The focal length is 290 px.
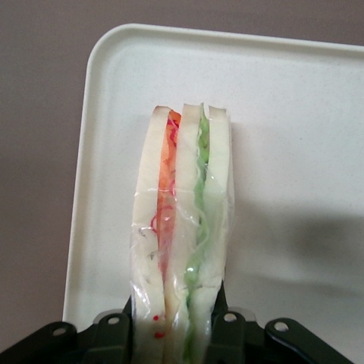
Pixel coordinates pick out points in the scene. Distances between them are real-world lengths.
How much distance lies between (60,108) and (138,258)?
164 mm

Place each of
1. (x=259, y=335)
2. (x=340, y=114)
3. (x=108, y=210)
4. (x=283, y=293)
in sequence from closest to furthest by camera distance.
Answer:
(x=259, y=335) → (x=340, y=114) → (x=283, y=293) → (x=108, y=210)

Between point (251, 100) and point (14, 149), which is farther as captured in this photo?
point (14, 149)

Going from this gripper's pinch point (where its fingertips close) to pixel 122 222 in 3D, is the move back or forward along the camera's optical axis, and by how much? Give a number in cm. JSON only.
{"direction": "forward", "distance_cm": 7.0}

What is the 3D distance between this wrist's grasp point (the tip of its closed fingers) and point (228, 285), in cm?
7.1

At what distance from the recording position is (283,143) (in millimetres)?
199

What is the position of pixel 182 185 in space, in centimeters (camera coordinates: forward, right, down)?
(13.3, 0.0, 0.2)

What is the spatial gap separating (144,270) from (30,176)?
17.4 centimetres

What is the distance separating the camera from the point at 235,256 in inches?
8.45

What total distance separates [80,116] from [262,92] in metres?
0.14

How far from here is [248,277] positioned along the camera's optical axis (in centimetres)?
21.4

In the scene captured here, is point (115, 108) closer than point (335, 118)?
No

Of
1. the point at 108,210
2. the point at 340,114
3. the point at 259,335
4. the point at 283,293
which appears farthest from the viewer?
the point at 108,210

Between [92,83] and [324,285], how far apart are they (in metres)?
0.22

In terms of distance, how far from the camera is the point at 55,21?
0.763 ft

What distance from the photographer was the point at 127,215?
23.1cm

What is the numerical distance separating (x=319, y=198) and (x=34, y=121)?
22.7 centimetres

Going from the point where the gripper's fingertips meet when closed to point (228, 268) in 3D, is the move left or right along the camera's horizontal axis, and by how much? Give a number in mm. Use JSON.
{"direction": "right", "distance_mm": 38}

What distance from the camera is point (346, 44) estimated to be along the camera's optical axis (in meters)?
0.19

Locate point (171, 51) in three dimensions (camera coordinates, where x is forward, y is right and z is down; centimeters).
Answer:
(21.1, -0.8, -9.3)

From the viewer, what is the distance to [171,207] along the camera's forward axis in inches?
5.14

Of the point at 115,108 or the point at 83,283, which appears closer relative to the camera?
the point at 115,108

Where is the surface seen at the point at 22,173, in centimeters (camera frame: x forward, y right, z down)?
(25.3, -13.3, -0.7)

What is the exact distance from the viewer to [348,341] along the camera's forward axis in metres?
0.20

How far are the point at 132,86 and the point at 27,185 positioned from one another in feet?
0.40

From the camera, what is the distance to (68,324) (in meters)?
0.11

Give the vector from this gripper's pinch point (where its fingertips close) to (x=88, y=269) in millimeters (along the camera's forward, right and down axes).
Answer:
(80, -73, 17)
